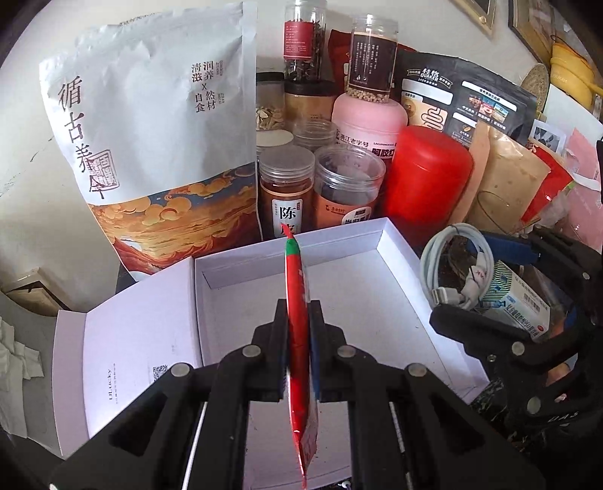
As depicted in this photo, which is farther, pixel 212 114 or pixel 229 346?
pixel 229 346

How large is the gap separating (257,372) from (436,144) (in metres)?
0.27

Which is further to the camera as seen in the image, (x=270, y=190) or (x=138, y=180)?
(x=270, y=190)

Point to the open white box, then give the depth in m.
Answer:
[396,260], 0.259 m

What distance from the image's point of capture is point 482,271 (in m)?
0.11

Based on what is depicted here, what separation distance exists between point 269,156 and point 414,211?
0.605 feet

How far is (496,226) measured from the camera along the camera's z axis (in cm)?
19.4

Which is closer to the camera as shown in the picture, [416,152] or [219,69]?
[219,69]

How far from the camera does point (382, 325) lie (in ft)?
0.75

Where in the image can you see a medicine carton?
[524, 309]

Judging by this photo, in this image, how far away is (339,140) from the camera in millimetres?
287

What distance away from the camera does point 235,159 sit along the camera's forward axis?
184mm

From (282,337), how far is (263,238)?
0.711ft

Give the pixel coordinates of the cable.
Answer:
(458, 264)

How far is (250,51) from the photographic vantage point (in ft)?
0.41

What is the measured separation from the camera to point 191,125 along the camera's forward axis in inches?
5.61

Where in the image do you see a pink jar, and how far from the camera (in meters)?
(369, 121), 0.249 meters

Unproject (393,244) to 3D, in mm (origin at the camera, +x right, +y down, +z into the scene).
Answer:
(113, 2, 259)

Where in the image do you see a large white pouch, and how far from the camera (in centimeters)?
(151,151), 14.2 centimeters

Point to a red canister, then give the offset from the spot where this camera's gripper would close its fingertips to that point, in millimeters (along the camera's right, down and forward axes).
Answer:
(426, 177), offset (143, -107, 93)

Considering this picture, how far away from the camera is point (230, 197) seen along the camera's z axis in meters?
0.20

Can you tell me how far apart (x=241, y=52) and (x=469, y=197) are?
28.6cm

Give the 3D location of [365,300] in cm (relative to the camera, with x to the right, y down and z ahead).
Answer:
(7.6, 6.5, 24.9)
